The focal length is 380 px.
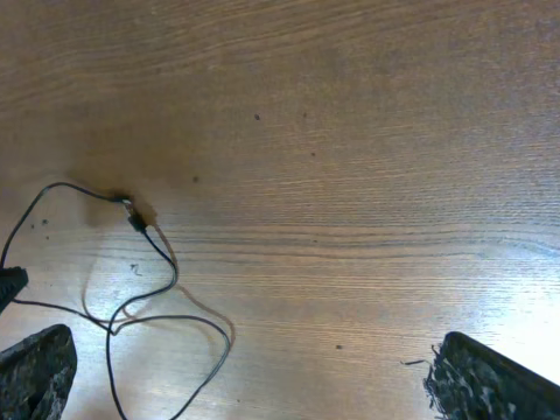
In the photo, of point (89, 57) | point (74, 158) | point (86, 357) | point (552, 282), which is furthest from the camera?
point (86, 357)

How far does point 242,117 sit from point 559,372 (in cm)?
32.0

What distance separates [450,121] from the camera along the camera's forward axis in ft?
0.887

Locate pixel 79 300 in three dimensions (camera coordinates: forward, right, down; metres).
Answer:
(0.428, -0.234, 0.105)

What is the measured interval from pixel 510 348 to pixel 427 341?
61mm

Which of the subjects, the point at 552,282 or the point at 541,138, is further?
the point at 552,282

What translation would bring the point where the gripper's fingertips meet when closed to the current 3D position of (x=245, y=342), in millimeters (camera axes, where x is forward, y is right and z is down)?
(284, -30, 98)

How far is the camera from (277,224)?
0.330m

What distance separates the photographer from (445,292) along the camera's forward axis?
30.7cm

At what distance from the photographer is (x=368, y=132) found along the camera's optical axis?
28.7 cm

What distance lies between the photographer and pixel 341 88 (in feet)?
0.929

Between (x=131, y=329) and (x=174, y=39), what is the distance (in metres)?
0.309

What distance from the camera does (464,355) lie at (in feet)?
0.281

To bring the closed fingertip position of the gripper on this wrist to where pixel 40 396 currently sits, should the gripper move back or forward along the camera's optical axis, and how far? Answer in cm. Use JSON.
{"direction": "back", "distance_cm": 1.7}

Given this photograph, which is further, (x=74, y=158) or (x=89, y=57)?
(x=74, y=158)

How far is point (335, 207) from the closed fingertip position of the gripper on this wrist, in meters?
0.225

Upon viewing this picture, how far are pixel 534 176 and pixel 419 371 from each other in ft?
0.607

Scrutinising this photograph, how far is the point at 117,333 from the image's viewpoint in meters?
0.427

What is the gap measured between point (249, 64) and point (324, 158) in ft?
0.310

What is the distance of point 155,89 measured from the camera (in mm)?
324

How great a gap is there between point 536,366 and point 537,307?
0.173 ft

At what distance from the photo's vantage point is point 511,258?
0.287 metres

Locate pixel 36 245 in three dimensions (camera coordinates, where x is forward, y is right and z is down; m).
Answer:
(0.423, -0.282, 0.041)

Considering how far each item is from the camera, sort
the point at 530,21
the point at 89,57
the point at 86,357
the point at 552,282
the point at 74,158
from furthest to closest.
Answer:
the point at 86,357
the point at 74,158
the point at 89,57
the point at 552,282
the point at 530,21

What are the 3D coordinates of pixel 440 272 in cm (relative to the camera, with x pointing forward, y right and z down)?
(30.4, 12.6, 4.9)

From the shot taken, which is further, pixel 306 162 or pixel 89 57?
pixel 89 57

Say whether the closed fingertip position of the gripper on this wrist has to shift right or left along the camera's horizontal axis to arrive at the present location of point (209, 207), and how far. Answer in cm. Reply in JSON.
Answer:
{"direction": "left", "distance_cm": 6.0}
